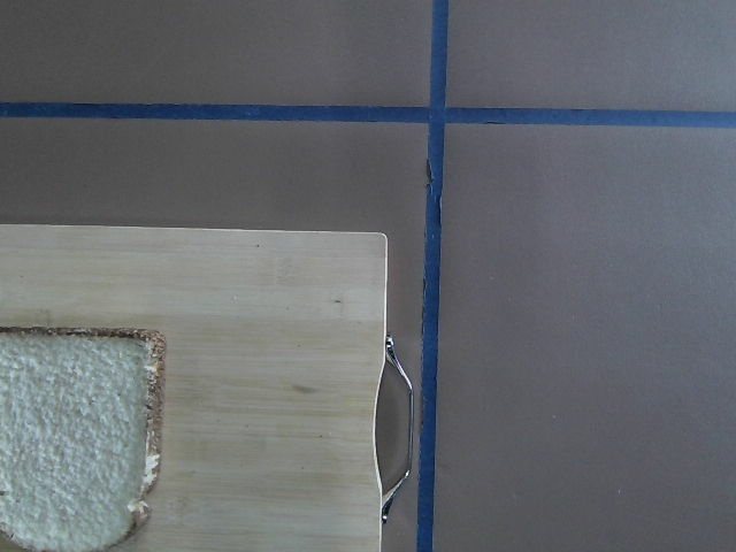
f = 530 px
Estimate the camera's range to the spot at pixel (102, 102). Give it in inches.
14.1 in or so.
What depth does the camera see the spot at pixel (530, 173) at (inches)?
Looks like 13.7 in.
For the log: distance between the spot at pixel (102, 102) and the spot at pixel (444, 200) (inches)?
Somewhere around 9.4 in.
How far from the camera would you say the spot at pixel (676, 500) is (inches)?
Its depth is about 13.3 in.
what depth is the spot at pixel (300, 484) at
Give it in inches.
Its depth is about 13.2 in.
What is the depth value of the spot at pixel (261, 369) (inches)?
The camera is 13.3 in from the spot at pixel (261, 369).
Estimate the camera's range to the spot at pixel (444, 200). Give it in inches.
About 13.7 in.
